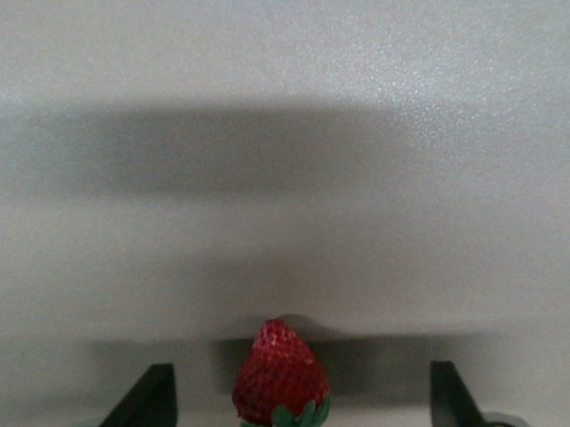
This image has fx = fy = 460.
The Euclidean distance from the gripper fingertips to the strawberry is 3 cm.
